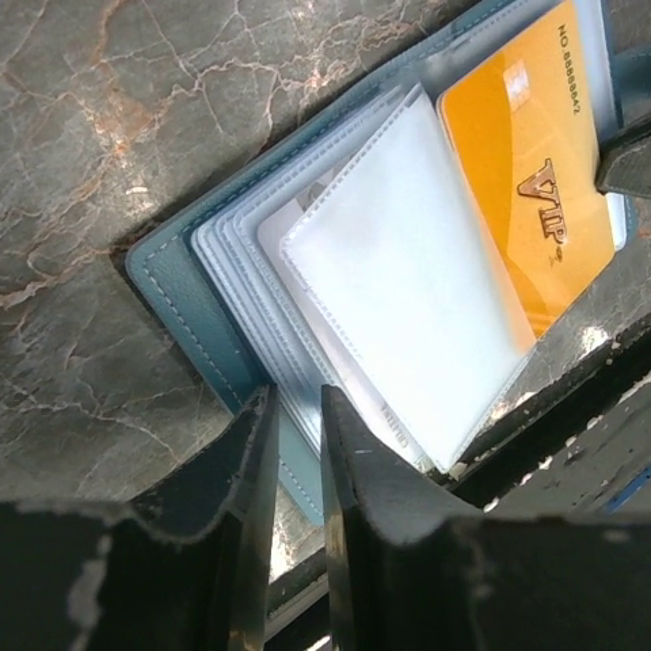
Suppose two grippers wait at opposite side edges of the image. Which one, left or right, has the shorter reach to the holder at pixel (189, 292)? left
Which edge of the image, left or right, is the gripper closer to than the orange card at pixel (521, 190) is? left
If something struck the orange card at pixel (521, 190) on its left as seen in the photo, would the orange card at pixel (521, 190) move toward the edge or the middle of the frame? the edge
